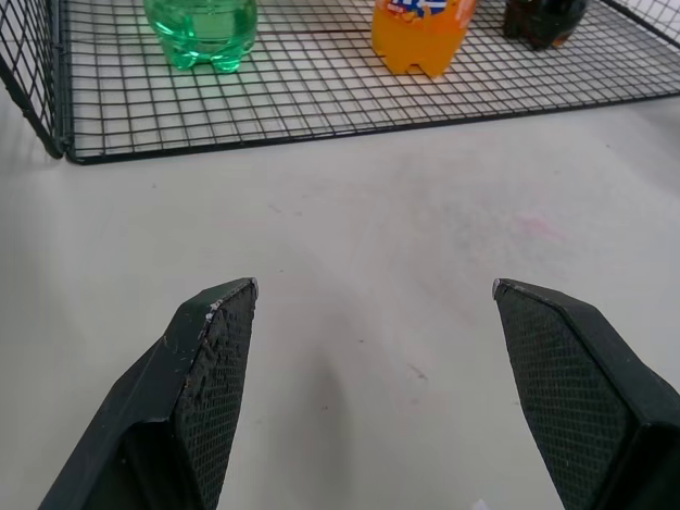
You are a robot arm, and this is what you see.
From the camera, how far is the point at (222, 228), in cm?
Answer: about 17.7 cm
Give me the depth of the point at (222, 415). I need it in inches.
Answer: about 2.9 in
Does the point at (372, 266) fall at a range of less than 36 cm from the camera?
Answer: yes
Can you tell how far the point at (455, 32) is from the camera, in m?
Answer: about 0.264 m
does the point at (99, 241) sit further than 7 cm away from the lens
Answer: yes
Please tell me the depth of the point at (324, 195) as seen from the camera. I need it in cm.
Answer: about 20.0 cm
